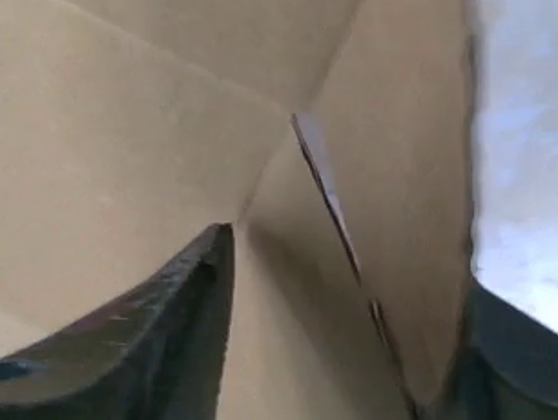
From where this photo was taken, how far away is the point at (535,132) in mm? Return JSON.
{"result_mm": 295}
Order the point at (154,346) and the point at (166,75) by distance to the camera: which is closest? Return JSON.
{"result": "point at (154,346)"}
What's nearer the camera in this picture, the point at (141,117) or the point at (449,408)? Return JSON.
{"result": "point at (449,408)"}
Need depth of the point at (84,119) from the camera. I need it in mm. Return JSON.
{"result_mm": 297}
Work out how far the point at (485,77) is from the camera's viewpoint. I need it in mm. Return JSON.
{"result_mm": 297}
